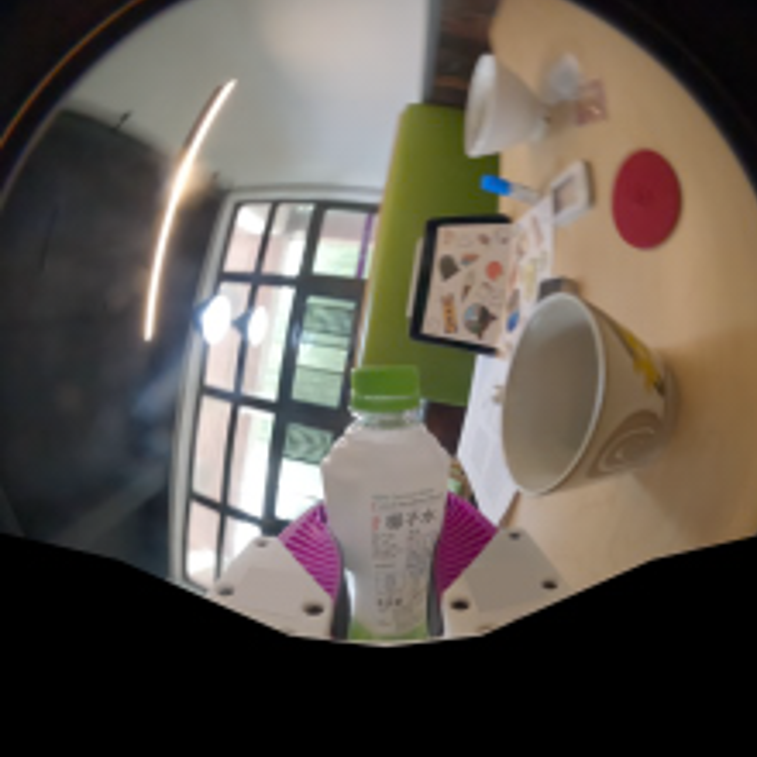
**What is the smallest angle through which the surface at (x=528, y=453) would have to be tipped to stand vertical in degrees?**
17°

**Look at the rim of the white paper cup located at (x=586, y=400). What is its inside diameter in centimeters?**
9.6 centimetres

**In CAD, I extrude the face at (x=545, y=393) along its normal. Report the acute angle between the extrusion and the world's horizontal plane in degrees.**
20°

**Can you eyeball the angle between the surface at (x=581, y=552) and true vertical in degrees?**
90°

